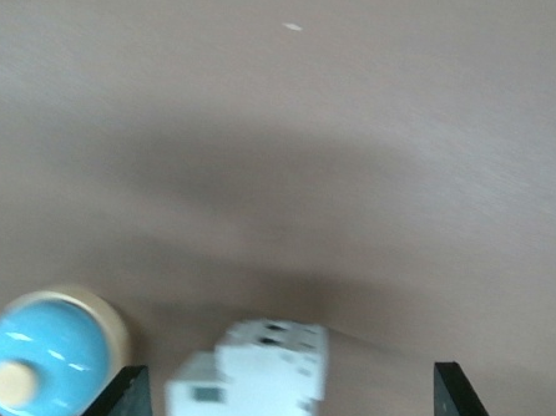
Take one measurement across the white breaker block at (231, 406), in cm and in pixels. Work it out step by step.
True span ≈ 6.5 cm
Edge pixels: (166, 406), (316, 406)
Span in the image = 316 - 166 = 150 px
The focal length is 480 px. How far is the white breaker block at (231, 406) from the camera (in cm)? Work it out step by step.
Distance from the camera = focal length × true span / span in the image = 480 × 6.5 / 150 = 20.8 cm
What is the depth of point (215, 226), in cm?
23.6
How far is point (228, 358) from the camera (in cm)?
20.4
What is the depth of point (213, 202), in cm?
23.5
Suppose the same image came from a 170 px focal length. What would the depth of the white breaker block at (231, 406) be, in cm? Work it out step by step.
Distance from the camera = focal length × true span / span in the image = 170 × 6.5 / 150 = 7.4 cm
